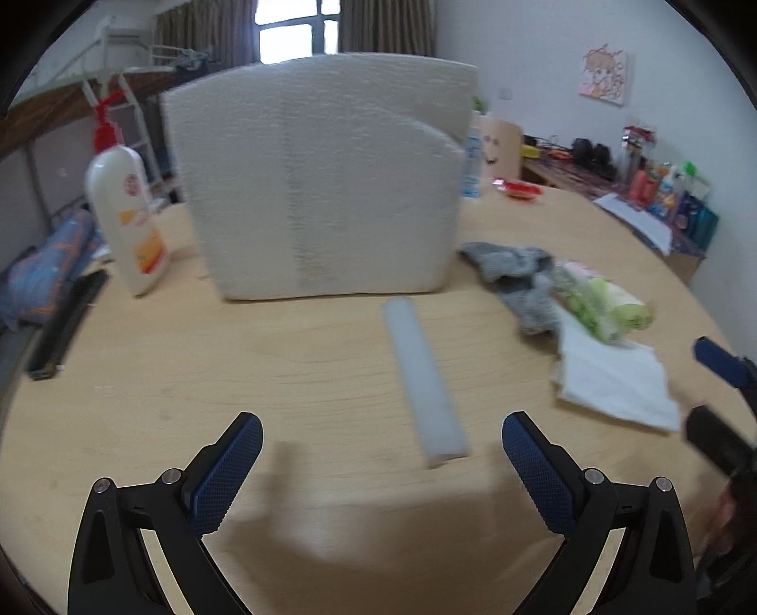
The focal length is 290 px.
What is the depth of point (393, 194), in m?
0.158
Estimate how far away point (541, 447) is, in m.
0.081
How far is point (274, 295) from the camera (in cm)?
20.6
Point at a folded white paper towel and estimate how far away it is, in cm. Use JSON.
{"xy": [615, 386], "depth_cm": 13.7}
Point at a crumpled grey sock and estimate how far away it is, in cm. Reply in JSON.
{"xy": [513, 279], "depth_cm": 21.2}
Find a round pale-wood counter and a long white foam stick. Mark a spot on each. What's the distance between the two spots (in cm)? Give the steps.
Round pale-wood counter: pixel (236, 369), depth ≈ 16.6 cm
Long white foam stick: pixel (423, 381), depth ≈ 16.4 cm
Difference across the image ≈ 11.5 cm
Depth difference = 16.6 - 16.4 = 0.2 cm
Distance = √(difference across the image² + depth difference²) = √(11.5² + 0.2²) = 11.5 cm
